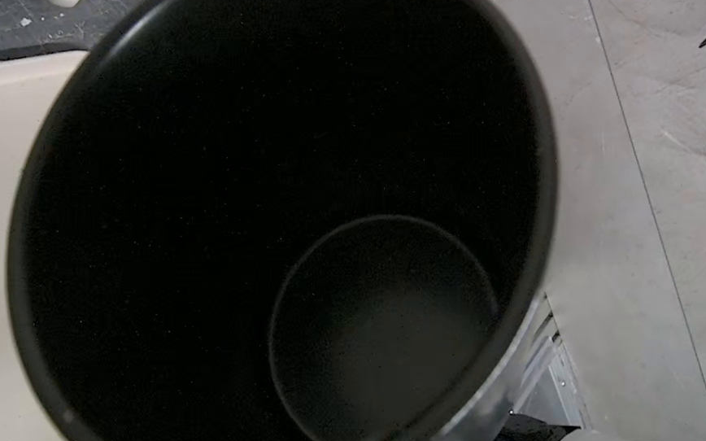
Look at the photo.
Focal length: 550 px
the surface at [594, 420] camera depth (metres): 0.826
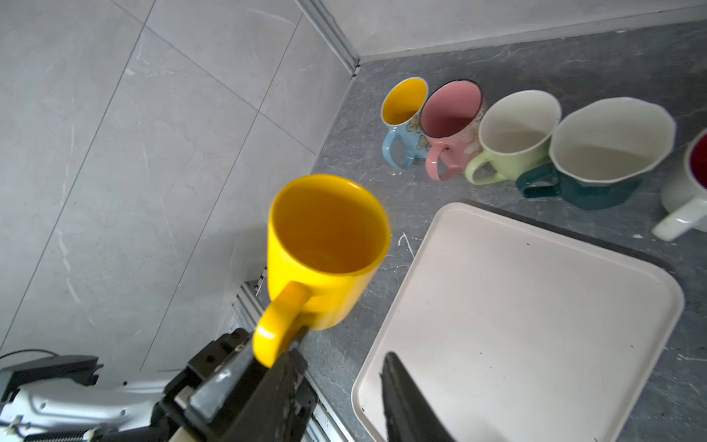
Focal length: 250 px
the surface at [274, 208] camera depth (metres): 0.156
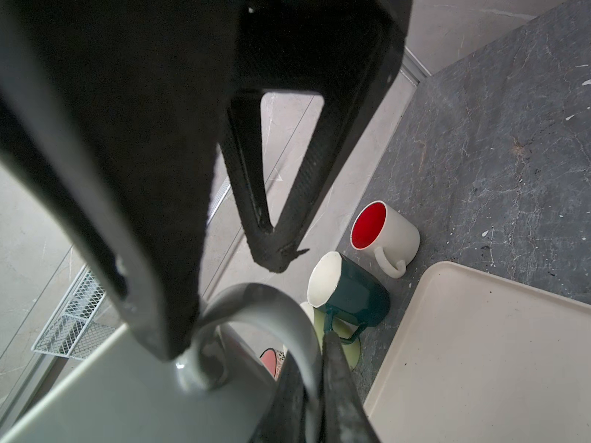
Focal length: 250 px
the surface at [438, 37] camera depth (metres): 0.558
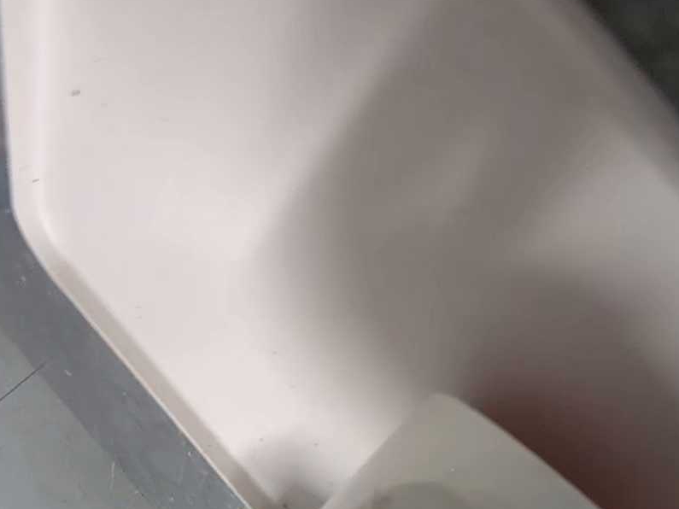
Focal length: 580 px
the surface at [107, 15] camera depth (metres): 0.159
